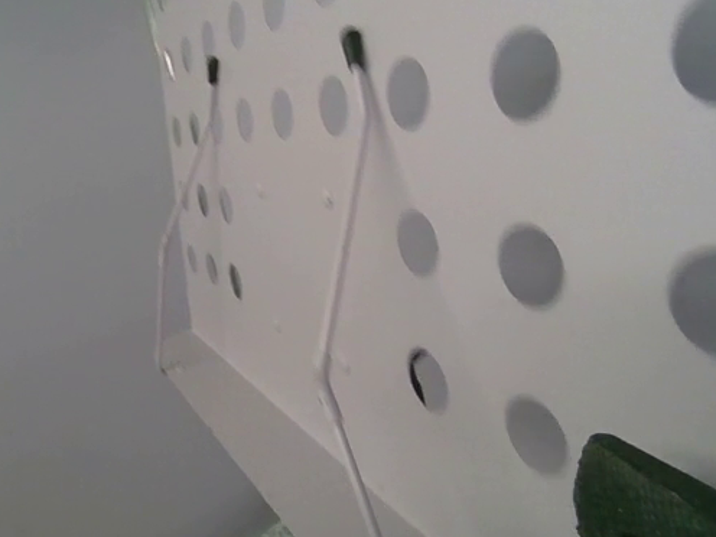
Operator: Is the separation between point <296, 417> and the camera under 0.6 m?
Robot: Yes
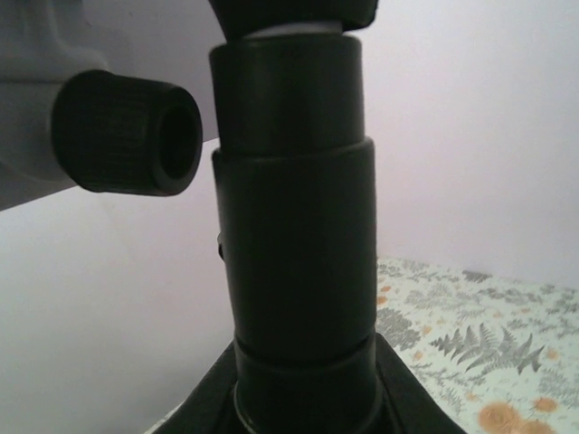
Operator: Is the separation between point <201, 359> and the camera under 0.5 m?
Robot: No
